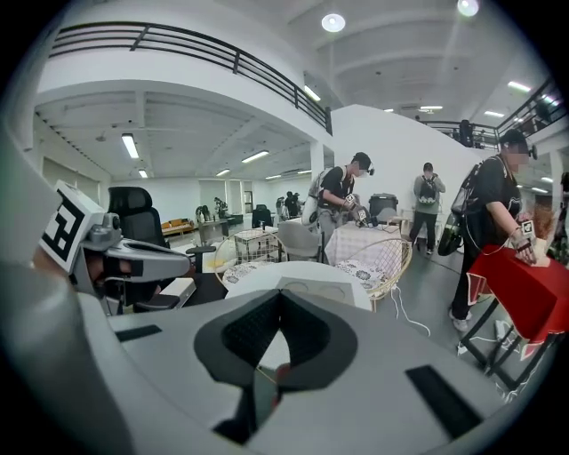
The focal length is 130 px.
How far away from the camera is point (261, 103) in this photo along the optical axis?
161.1cm

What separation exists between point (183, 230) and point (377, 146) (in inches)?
272.94

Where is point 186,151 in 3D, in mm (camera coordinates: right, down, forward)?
(-2723, -2044, 3023)

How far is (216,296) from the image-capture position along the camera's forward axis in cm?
71.0

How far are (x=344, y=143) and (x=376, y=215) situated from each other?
2.24 metres

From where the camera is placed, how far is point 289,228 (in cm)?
122.1

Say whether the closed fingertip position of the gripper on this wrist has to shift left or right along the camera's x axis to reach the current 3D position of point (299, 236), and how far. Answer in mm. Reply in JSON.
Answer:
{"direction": "right", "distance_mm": 153}

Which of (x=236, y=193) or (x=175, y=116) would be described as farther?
(x=236, y=193)

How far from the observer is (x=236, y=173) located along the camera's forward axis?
212.77 inches

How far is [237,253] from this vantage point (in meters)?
2.04

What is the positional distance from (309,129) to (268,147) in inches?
59.89

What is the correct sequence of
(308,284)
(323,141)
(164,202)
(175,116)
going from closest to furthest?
(308,284) < (175,116) < (323,141) < (164,202)

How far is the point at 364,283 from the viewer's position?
720mm

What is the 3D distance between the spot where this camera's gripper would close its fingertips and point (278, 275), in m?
0.49

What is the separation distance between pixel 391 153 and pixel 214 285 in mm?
4028

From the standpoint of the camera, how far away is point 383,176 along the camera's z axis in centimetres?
267.7

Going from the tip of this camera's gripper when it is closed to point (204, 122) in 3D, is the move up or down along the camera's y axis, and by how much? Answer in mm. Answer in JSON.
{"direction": "up", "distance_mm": 2010}

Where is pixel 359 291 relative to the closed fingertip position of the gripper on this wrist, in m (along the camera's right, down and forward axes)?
(0.275, 0.182, 0.299)

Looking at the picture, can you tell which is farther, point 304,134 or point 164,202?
point 164,202

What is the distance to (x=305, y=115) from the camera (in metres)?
2.42

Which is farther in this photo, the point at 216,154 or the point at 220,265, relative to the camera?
the point at 216,154

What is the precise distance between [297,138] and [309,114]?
70.4 cm

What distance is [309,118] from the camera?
8.365ft

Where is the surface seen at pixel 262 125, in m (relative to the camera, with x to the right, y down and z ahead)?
(-0.432, -2.085, 2.457)

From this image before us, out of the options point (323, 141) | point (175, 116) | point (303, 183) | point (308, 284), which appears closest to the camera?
point (308, 284)

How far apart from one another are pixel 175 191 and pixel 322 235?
234.39 inches

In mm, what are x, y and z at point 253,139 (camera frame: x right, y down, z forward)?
(-739, -2149, 3023)
